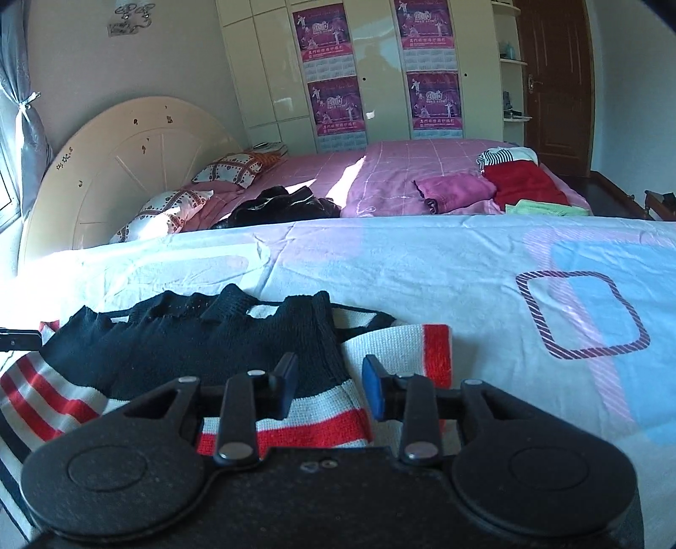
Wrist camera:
<question>how far apart the red cuff seen at x=437, y=350 and the collar seen at x=220, y=304</question>
<answer>roughly 19.8cm</answer>
<question>Find the real distance, not the image one, between pixel x=211, y=152 and pixel x=555, y=87.</question>
<answer>roughly 302.0cm</answer>
<question>What is the direct line distance between pixel x=137, y=366 and pixel x=546, y=357?</question>
<answer>roughly 30.4cm</answer>
<question>Which sits in front relative to the camera, the red cuff seen at x=437, y=350 or the collar seen at x=220, y=304?</question>
<answer>the red cuff</answer>
<question>Give me the depth of pixel x=137, y=366.</question>
<answer>roughly 20.3cm</answer>
<question>What depth does the camera see pixel x=211, y=152 at?</question>
<answer>roughly 189.1cm</answer>
<question>Who is nearer to the camera, pixel x=354, y=141 or pixel x=237, y=471?</question>
<answer>pixel x=237, y=471</answer>
<question>Give me the direct distance from pixel x=354, y=141 to pixel x=237, y=471.</question>
<answer>roughly 256.5cm</answer>
